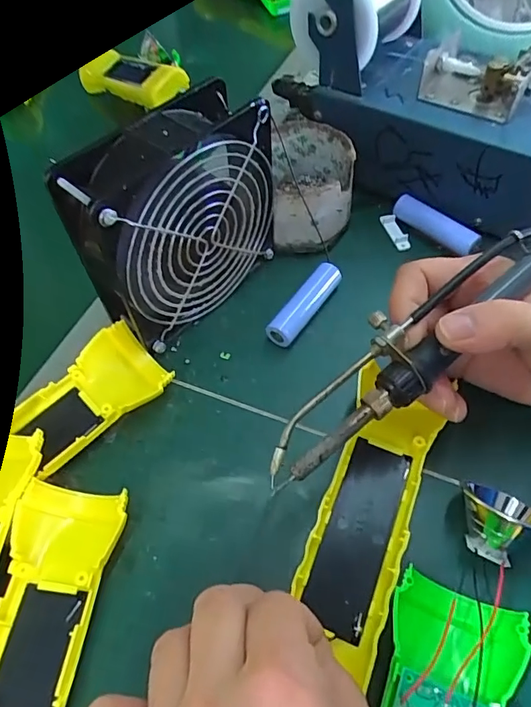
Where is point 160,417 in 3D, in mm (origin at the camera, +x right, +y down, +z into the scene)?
(-62, 38, 286)

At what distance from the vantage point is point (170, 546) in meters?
0.246

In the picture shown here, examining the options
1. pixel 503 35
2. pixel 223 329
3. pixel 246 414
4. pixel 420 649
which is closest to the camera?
pixel 420 649

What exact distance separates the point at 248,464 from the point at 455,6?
41.2 centimetres

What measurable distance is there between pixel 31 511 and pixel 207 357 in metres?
0.129

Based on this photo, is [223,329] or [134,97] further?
[134,97]

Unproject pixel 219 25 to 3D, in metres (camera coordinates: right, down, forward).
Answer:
(-0.061, -0.433, 0.639)

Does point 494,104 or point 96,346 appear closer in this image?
point 96,346

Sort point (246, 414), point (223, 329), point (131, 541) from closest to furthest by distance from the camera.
point (131, 541) → point (246, 414) → point (223, 329)

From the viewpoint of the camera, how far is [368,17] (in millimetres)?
293

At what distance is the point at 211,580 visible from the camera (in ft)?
0.792

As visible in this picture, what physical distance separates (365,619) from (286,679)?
0.304 feet

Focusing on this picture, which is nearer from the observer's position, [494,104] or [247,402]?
[247,402]

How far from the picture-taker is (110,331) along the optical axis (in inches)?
11.33

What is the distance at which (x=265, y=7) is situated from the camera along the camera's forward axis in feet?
1.954

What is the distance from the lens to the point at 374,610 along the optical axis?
0.214 m

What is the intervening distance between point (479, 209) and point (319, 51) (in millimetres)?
154

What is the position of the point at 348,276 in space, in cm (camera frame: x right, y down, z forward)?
(5.8, -5.4, 34.1)

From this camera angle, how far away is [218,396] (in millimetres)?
292

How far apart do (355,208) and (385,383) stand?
0.209m

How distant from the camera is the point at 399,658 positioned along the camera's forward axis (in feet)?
0.635

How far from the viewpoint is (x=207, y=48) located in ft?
2.309

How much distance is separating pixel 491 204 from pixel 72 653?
0.351 meters
